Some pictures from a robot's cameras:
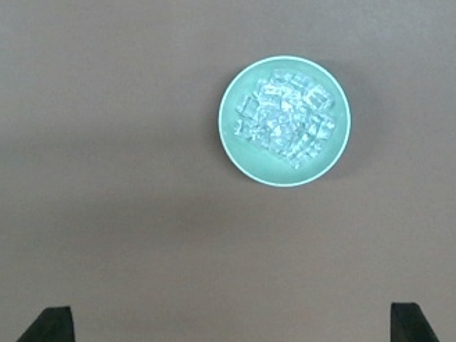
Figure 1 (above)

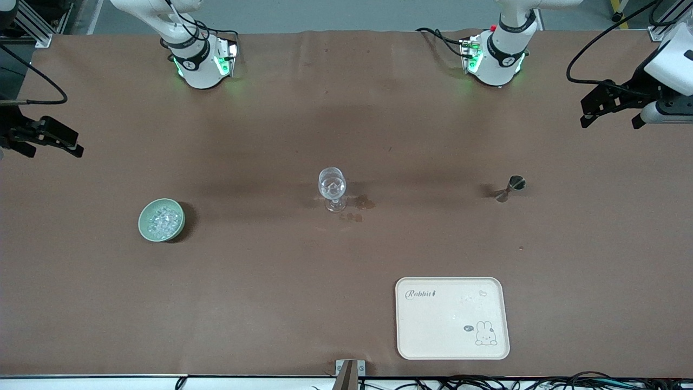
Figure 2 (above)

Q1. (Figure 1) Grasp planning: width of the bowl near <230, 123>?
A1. about 13.8 cm

